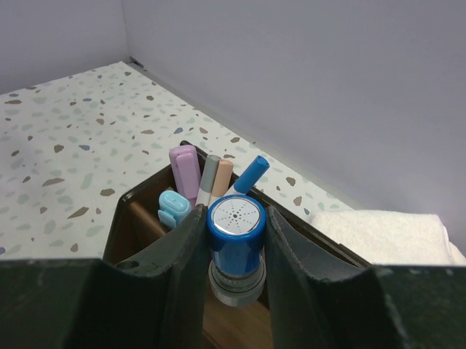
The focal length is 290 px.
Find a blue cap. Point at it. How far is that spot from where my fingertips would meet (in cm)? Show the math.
Where the fingertips would meet: at (236, 213), depth: about 14.9 cm
Blue cap: at (237, 219), depth: about 12.7 cm
Ahead = object depth - fingertip depth = 12.7 - 14.9 = -2.2 cm
Right of the fingertips: about 0.1 cm
Down from the fingertips: about 0.0 cm
Distance = sqrt(ahead^2 + right^2 + down^2) = sqrt((-2.2)^2 + 0.1^2 + 0.0^2) = 2.2 cm
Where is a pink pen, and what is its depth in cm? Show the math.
Position in the image: (183, 155)
Opposite edges: (175, 179), (199, 173)
Apparent span = sqrt((199 - 175)^2 + (179 - 173)^2) = 25 px
Actual span: about 2.2 cm
Depth = focal length * actual span / apparent span = 290 * 2.2 / 25 = 25.5 cm
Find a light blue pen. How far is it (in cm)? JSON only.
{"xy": [258, 167], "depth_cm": 20.5}
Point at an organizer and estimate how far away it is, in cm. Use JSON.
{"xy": [230, 327], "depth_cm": 21.3}
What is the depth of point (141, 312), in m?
0.054
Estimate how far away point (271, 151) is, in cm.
51.7
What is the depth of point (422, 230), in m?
0.369
